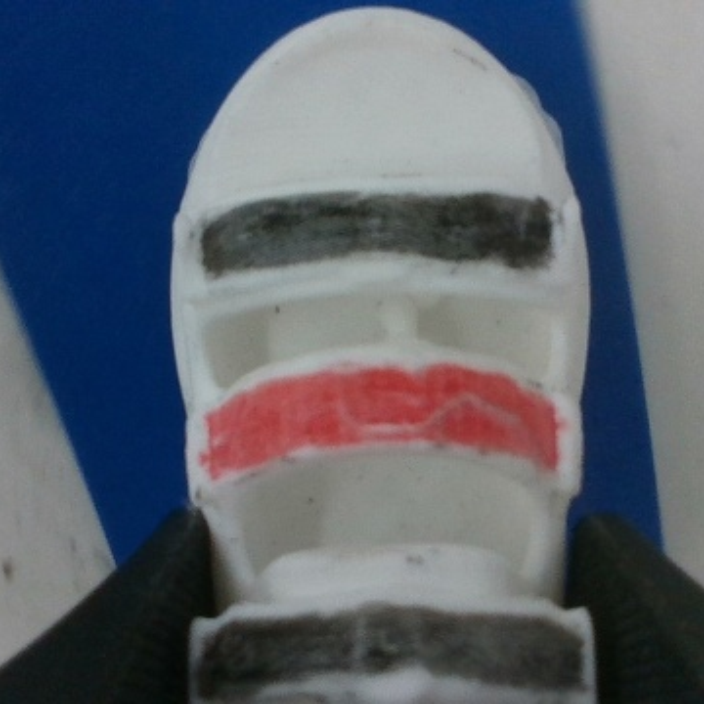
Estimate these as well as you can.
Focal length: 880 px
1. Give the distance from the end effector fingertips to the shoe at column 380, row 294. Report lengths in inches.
Approximately 1.8 inches
